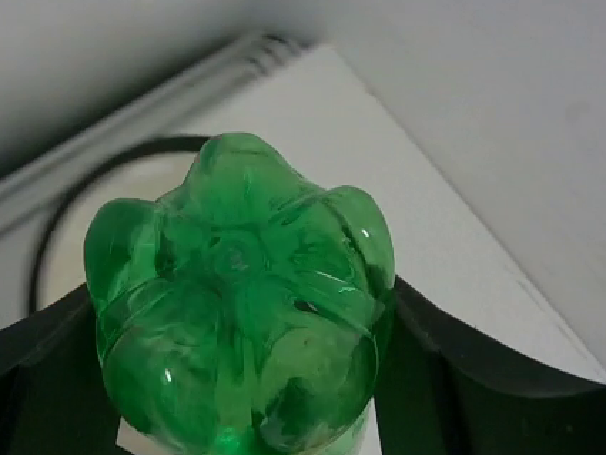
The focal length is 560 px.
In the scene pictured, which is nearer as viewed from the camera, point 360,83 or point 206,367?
point 206,367

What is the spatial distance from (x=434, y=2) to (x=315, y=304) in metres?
0.58

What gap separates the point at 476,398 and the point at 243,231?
0.199 ft

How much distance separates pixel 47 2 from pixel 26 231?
0.21 m

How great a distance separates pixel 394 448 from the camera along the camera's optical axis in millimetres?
114

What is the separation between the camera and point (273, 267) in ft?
0.36

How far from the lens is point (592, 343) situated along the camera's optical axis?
29.76 inches

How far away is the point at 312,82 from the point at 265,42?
91mm

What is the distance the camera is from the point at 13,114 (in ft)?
1.79

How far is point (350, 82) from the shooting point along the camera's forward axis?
0.75m

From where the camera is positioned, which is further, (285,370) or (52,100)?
(52,100)

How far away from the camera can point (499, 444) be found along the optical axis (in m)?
0.06

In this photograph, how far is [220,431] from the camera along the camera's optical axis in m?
0.10

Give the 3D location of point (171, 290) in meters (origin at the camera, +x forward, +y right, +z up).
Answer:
(0.106, -0.025, -0.012)

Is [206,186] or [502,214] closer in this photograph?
[206,186]

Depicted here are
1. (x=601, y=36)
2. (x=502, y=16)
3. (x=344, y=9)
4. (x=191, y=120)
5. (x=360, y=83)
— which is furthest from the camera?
(x=360, y=83)

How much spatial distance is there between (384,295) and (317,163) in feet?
1.87

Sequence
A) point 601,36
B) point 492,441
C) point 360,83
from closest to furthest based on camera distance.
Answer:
1. point 492,441
2. point 601,36
3. point 360,83

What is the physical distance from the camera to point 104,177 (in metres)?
0.31

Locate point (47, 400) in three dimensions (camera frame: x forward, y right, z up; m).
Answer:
(0.089, -0.042, -0.028)

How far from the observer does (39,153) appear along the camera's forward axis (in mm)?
648

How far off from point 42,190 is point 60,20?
6.90 inches

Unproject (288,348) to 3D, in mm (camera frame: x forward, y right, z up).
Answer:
(102, -3, -22)
